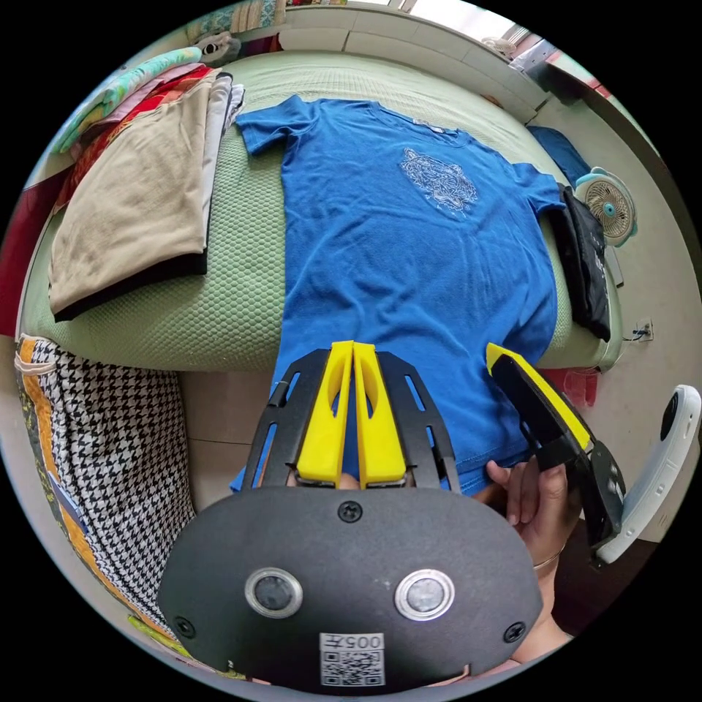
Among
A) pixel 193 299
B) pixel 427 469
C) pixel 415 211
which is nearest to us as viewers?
pixel 427 469

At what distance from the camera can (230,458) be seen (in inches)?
22.00

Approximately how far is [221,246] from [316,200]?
0.120 m

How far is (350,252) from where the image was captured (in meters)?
0.200

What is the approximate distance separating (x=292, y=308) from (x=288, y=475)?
0.164 meters

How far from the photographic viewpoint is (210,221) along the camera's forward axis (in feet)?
0.577

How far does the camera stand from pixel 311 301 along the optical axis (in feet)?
0.640

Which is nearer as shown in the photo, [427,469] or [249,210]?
[427,469]

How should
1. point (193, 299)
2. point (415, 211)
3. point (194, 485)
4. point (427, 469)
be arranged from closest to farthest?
point (427, 469), point (193, 299), point (415, 211), point (194, 485)

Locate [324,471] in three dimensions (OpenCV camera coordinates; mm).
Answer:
(-11, 39, 62)

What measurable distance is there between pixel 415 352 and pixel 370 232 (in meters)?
0.143

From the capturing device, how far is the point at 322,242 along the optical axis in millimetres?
196

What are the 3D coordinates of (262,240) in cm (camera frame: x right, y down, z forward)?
(-10.3, -12.6, 19.1)

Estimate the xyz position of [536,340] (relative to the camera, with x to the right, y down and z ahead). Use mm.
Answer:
(308, -27, 270)

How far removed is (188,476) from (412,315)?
80.5 centimetres

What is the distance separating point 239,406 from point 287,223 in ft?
1.896

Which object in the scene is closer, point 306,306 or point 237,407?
point 306,306

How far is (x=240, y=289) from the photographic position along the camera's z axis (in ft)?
0.620

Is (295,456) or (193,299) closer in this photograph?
(295,456)

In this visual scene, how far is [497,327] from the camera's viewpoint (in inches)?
8.87

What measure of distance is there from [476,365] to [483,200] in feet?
0.942

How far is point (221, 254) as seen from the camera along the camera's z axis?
0.590 ft

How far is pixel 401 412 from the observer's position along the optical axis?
82 mm
